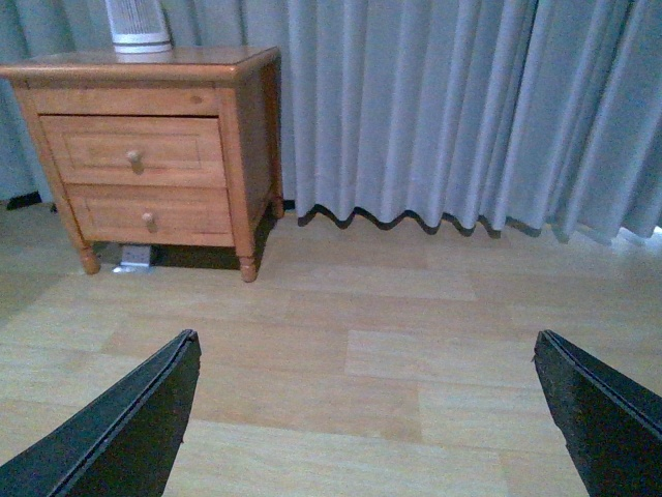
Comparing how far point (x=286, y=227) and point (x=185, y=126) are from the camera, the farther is point (x=286, y=227).
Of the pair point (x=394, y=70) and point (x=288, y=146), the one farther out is point (x=288, y=146).
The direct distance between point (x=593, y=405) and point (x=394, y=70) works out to 42 in.
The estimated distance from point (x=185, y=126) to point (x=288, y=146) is 16 in.
